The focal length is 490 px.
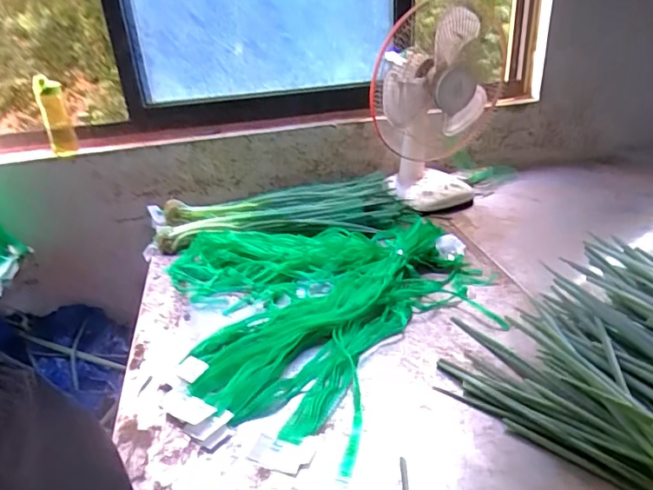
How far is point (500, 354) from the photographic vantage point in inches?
33.03

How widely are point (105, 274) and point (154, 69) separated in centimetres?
65.0

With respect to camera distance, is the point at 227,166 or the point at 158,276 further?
the point at 227,166

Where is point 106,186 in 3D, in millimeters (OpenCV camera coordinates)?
(-669, -178, 1494)

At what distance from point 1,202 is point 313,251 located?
1.01 metres

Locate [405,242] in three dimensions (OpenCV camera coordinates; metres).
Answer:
(0.178, -0.005, 1.101)

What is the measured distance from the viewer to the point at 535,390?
2.423ft

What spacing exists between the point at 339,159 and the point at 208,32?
1.797 feet

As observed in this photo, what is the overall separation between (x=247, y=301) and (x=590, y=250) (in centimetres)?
68.1

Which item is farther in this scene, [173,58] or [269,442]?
[173,58]

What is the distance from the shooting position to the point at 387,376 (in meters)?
0.82

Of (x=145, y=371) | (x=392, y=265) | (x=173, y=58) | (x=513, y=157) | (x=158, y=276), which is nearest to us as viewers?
(x=145, y=371)

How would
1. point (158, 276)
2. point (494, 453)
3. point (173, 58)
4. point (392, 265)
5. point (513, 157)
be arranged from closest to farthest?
point (494, 453), point (392, 265), point (158, 276), point (173, 58), point (513, 157)

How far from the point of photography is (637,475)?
59.3cm

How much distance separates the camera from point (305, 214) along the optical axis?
51.70 inches

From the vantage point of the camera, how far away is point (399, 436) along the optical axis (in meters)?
0.71

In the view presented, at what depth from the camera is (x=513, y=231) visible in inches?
45.36

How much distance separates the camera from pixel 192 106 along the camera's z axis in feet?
4.91

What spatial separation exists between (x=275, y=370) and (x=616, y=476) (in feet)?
1.66

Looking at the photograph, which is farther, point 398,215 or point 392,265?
point 398,215

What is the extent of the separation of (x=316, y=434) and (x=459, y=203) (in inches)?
33.46

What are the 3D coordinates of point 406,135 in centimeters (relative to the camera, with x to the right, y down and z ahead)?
(21.8, -29.8, 133.6)

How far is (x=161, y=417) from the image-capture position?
2.530 feet
